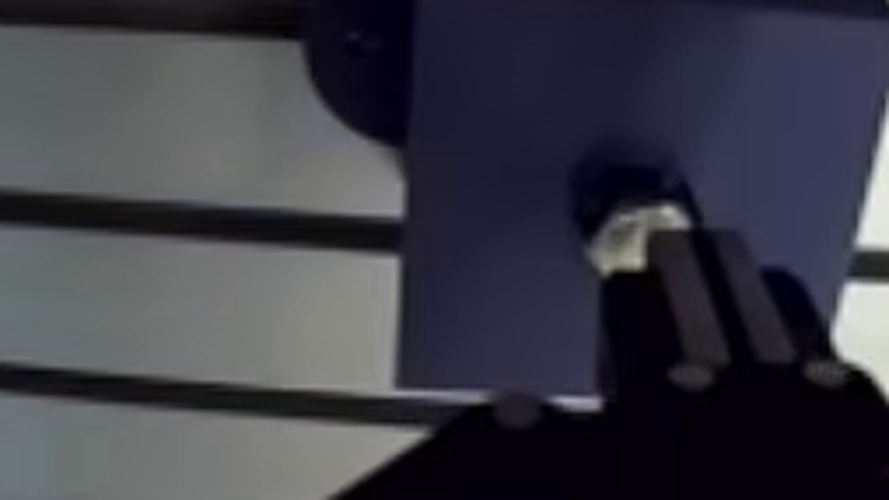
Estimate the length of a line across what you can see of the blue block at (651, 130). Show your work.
True size ~ 7.3 cm
Endpoints: (412, 125), (878, 136)
Size in pixels = sqrt((878 - 412)**2 + (136 - 125)**2) = 466 px
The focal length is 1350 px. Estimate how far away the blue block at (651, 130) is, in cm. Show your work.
Distance from the camera = focal length * true size / size in pixels = 1350 * 7.3 / 466 = 21.1 cm
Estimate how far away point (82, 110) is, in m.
0.28
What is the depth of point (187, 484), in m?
0.33
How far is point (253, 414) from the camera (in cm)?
32.1
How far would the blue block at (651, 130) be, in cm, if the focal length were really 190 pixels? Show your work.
Distance from the camera = focal length * true size / size in pixels = 190 * 7.3 / 466 = 3.0 cm
